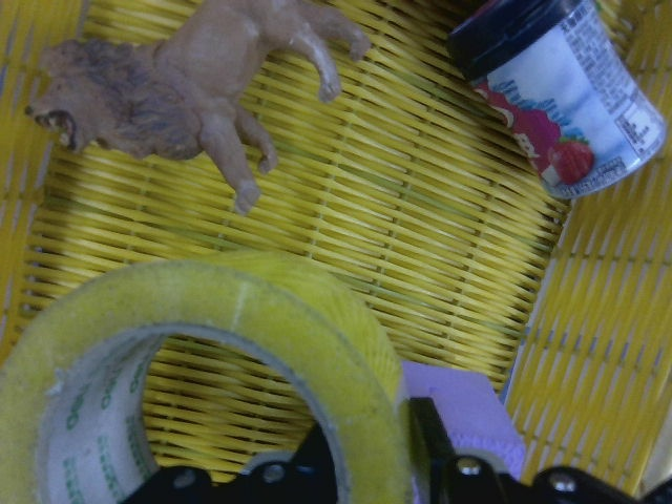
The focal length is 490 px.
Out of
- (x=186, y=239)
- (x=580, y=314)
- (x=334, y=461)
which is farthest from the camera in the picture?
(x=580, y=314)

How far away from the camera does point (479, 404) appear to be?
0.584 feet

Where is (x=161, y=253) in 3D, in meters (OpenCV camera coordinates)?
(-0.070, 0.000, 0.193)

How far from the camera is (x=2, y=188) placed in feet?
0.540

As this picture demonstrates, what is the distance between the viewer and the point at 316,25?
179mm

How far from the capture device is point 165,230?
191 millimetres

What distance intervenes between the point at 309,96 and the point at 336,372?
0.394 ft

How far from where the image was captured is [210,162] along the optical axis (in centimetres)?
19.2

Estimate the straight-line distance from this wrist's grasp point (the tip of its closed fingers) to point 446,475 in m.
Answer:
0.047

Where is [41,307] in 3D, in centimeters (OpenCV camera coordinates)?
(-11.3, 2.0, 18.5)

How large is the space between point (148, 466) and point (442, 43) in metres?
0.201

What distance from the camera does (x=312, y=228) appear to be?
0.673 feet

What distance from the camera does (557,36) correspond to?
0.532 ft

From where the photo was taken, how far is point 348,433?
120mm

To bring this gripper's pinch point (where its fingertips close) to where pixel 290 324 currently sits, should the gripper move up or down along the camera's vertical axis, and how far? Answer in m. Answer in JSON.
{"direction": "up", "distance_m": 0.040}

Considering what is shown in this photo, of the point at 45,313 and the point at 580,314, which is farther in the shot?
the point at 580,314

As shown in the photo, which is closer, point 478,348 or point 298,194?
point 298,194

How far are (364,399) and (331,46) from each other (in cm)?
13.9

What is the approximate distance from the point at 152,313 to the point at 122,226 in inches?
3.11

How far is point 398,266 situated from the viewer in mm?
215

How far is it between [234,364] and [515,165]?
0.492ft

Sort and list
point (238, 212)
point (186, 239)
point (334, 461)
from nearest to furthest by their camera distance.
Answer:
1. point (334, 461)
2. point (238, 212)
3. point (186, 239)

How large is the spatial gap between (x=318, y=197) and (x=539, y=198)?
0.338ft

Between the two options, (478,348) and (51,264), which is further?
(478,348)

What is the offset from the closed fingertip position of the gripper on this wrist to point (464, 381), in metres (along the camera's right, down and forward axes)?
(0.038, -0.007, 0.032)

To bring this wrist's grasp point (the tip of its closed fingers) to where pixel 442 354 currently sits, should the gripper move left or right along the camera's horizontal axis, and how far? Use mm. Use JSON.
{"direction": "right", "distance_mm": 36}

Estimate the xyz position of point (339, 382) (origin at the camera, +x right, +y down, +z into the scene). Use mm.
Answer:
(1, 32, 120)
